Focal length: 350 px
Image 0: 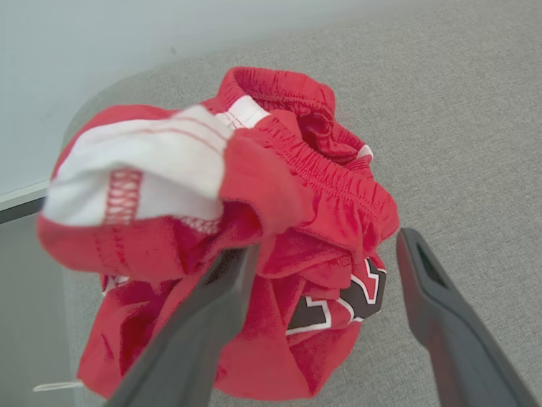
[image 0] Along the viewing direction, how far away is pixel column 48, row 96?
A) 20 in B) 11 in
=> A
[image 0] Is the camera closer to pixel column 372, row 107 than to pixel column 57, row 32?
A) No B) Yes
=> B
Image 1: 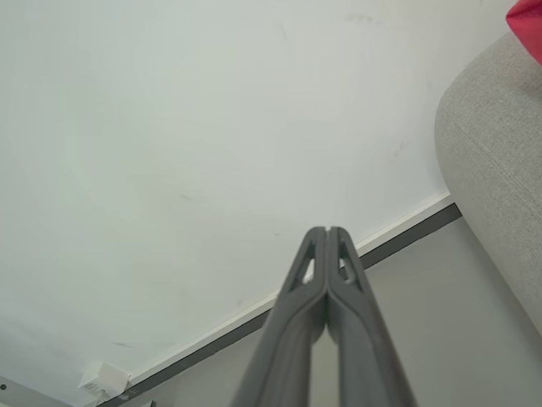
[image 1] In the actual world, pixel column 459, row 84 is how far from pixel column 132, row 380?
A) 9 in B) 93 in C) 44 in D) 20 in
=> C
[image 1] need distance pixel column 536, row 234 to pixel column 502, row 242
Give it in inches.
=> 2 in.
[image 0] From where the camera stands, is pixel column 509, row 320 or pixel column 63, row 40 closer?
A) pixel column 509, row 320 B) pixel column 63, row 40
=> A
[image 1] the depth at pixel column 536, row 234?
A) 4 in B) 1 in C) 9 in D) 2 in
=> C
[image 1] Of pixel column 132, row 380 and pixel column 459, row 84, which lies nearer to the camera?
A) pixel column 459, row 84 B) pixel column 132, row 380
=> A
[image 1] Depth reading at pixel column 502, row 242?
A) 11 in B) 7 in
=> A
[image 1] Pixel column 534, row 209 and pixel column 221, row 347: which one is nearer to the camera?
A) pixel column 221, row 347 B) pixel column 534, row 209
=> B
